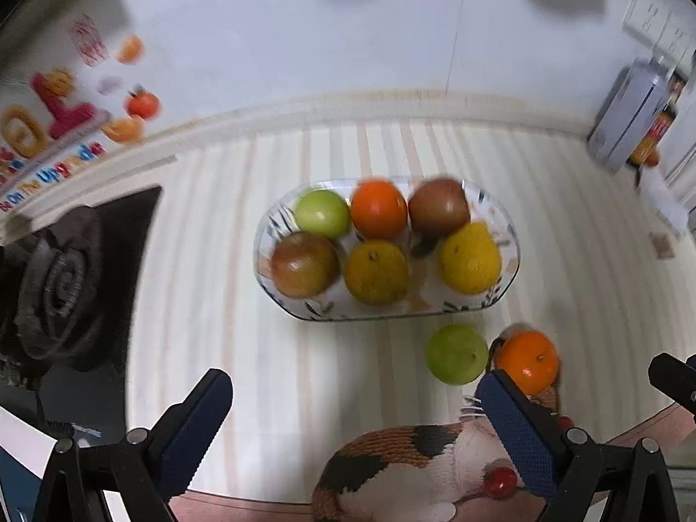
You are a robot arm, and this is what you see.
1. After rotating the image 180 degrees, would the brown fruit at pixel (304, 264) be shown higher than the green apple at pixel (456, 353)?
No
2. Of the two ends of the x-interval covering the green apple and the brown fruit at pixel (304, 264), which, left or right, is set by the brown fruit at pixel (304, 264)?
Left
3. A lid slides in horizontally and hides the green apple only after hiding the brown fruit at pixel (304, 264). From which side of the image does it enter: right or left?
Left
